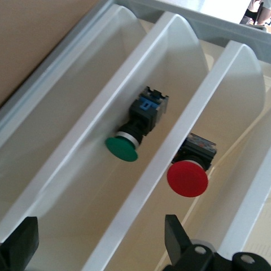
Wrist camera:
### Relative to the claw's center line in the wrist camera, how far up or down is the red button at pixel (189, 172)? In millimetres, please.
Should be 27 mm up.

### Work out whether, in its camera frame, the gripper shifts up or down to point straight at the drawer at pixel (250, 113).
Go up.

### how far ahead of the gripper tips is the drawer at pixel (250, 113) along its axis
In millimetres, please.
76 mm forward.

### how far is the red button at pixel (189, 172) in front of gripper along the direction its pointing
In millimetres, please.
40 mm.

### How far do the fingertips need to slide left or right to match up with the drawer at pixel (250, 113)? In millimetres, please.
Something like 154 mm to the right.

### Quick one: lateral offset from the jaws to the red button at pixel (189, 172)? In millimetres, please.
Probably 78 mm to the right.

